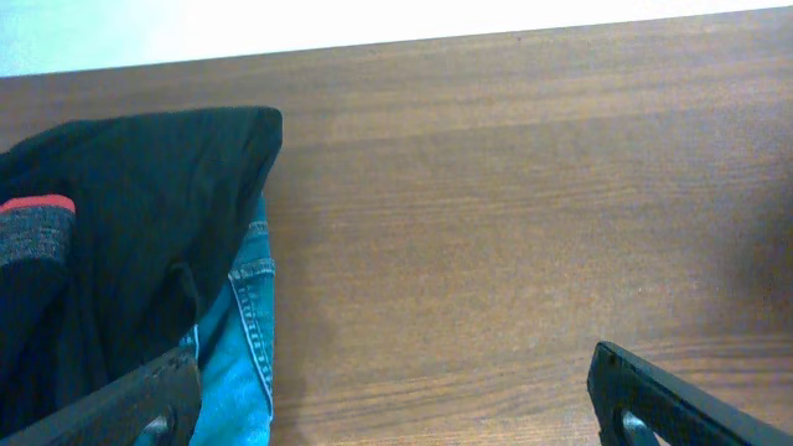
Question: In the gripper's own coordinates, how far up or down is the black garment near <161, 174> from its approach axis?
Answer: 0.028 metres down.

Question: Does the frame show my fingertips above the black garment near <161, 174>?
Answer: No.

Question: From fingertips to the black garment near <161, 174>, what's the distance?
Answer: About 0.285 metres.

